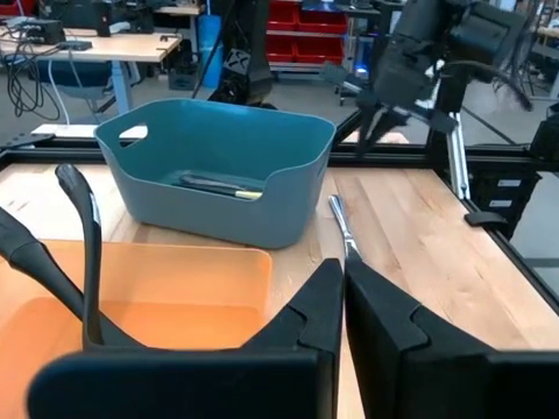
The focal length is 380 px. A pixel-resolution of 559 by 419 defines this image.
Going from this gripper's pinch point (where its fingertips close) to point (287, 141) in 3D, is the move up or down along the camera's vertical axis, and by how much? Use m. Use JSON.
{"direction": "up", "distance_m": 0.115}

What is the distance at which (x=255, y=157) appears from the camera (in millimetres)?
554

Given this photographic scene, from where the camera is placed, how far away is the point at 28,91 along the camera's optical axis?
1.97 metres

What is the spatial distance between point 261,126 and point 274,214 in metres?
0.17

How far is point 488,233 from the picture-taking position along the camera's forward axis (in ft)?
1.65

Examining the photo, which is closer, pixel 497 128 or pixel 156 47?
pixel 156 47

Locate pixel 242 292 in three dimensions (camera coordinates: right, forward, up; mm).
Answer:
(-35, 372, -81)

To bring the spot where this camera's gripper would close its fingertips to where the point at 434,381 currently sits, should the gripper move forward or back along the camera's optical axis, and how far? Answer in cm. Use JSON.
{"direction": "back", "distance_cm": 6.2}

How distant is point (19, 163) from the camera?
24.96 inches

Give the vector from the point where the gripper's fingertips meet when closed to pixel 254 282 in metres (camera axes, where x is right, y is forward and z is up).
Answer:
(-0.042, 0.257, -0.050)

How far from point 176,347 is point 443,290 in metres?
0.28

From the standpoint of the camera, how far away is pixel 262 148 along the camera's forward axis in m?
0.55

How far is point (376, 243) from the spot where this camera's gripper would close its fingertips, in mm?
385

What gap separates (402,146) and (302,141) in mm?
278

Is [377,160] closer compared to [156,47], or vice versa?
[377,160]

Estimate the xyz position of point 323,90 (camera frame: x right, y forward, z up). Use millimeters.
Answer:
(464, 3934, 1250)

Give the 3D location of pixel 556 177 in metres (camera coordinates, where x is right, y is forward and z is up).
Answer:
(2.049, 2.617, 0.238)

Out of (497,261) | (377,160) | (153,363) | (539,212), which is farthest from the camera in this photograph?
(539,212)

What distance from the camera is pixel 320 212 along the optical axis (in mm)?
537

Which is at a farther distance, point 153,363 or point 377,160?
point 377,160

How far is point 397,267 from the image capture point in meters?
0.44

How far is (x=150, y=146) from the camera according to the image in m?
0.53

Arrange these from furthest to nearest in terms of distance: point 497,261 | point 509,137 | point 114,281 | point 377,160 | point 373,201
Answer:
point 509,137
point 377,160
point 373,201
point 497,261
point 114,281

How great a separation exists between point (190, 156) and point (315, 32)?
144.57 inches

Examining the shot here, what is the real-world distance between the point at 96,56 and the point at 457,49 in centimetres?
178.2

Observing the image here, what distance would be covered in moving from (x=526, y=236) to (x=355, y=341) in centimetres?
231.8

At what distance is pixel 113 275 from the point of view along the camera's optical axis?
36.6 centimetres
